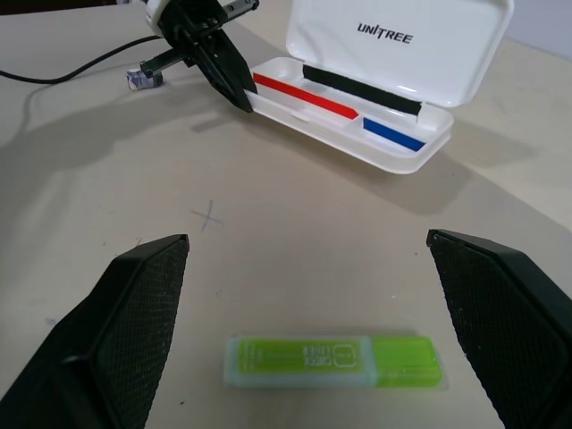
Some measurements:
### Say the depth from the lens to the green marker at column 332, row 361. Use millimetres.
Approximately 180 mm.

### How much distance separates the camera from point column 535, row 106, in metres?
It's roughly 0.401 m from the lens.

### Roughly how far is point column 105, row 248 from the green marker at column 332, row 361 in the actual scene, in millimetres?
Just about 162 mm.

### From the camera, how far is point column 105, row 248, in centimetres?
That's 23.2 cm.

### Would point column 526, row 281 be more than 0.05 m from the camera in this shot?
yep

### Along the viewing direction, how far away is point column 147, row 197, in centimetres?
26.6 cm.

